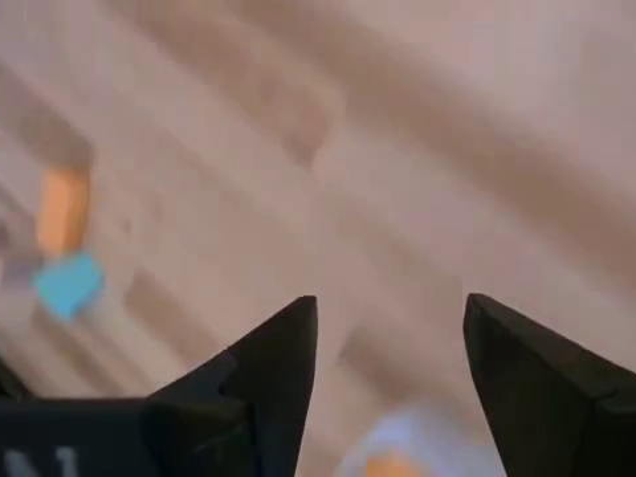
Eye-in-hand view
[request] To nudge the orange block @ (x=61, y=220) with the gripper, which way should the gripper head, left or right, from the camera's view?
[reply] left
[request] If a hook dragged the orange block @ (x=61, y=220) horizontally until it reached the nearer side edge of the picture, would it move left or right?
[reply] left
